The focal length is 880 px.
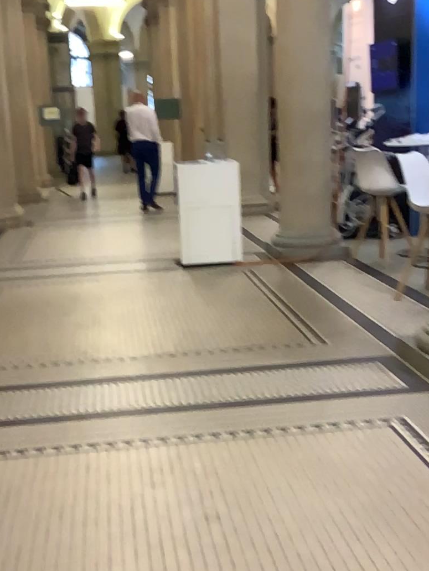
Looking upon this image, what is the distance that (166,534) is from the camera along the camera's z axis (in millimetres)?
3127

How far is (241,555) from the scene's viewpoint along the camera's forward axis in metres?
2.96

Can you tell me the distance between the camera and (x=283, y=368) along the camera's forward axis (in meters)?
4.92

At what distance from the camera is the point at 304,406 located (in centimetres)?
443

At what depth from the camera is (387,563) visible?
2869 mm
